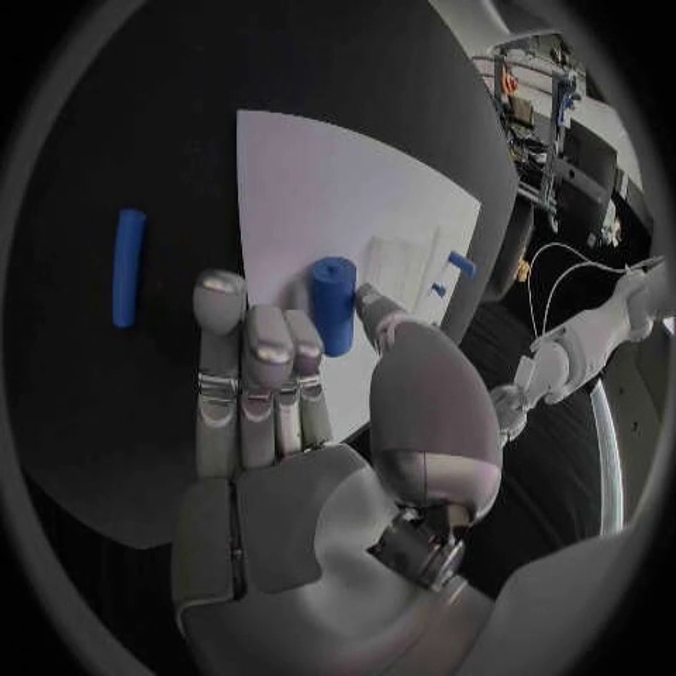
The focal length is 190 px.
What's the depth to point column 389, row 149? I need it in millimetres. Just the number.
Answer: 120
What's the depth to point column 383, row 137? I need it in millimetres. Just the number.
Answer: 116
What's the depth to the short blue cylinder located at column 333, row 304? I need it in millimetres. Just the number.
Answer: 133
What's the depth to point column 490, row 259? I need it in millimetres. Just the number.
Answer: 455
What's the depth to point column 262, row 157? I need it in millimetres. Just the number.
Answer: 83
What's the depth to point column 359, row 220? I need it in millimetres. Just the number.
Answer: 140
